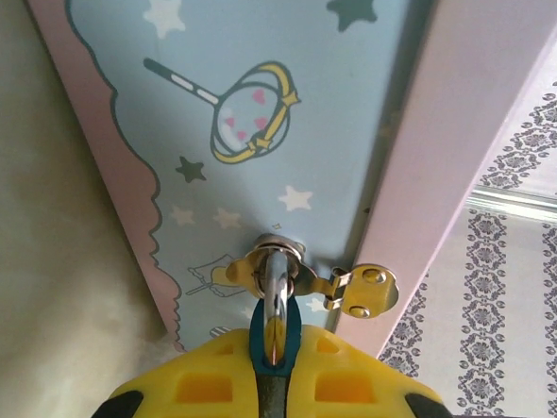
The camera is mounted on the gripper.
**Question:** Depth reading at the point at (231, 387) (cm)?
**Answer:** about 6.7 cm

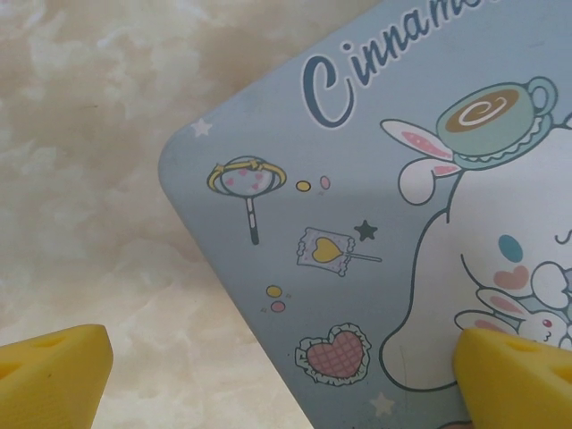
**Question:** Depth reading at the point at (520, 319) (cm)?
**Answer:** about 10.0 cm

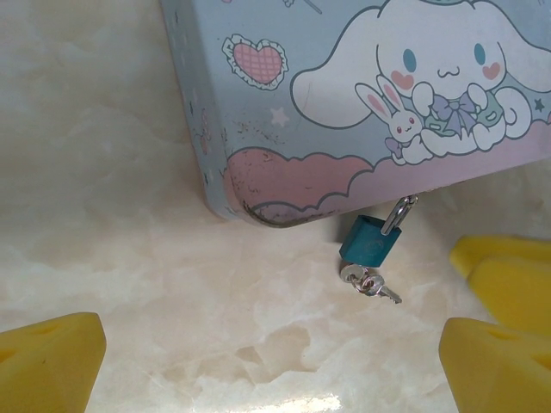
**Question:** Depth reading at the point at (252, 120) (cm)?
**Answer:** about 9.8 cm

